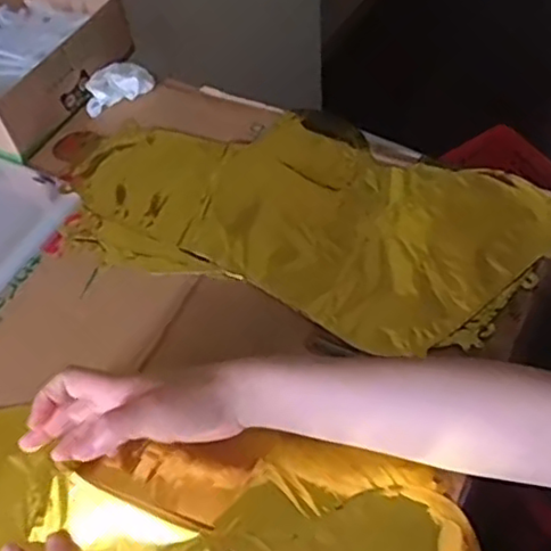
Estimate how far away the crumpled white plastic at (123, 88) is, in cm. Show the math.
Opposite edges: (85, 110), (154, 79)
Actual span ≈ 7.4 cm
Apparent span = sqrt((154 - 85)^2 + (110 - 79)^2) = 76 px
Focal length ≈ 730 px
Depth = focal length * actual span / apparent span = 730 * 7.4 / 76 = 71.1 cm
